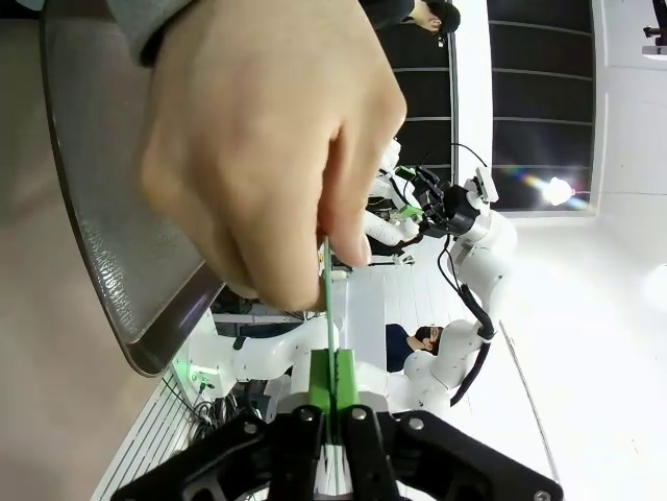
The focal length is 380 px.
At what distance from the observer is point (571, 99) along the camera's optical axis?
4781mm

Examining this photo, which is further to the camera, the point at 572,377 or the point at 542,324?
the point at 542,324

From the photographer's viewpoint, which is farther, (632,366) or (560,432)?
(632,366)

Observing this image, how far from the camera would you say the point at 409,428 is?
0.098m

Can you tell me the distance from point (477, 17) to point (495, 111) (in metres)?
1.496

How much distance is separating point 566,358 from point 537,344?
378 millimetres

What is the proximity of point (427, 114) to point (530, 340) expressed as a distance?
364.6cm

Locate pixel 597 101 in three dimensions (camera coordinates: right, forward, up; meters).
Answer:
(4.251, 4.653, 2.459)

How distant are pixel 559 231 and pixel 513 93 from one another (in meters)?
2.276

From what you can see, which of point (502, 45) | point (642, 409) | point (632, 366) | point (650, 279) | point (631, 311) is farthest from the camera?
point (502, 45)

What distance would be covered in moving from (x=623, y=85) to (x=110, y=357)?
6.232 metres

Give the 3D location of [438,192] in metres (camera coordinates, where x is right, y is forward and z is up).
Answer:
(0.207, 0.725, 0.123)

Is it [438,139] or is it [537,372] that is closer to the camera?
[537,372]

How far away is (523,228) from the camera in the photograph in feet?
18.050

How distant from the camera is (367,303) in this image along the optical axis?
8.422ft

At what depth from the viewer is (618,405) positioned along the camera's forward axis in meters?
2.656

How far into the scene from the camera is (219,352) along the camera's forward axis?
0.922 metres

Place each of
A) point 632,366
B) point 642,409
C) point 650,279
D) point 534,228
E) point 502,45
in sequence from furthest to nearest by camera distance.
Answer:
point 534,228 → point 502,45 → point 650,279 → point 632,366 → point 642,409

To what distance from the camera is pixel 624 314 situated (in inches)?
139.00

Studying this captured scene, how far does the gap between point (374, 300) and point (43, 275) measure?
233.4 cm

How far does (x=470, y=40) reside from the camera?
15.428 ft

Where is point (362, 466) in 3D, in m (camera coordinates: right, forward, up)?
(0.007, 0.082, -0.052)

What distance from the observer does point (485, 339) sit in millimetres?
799
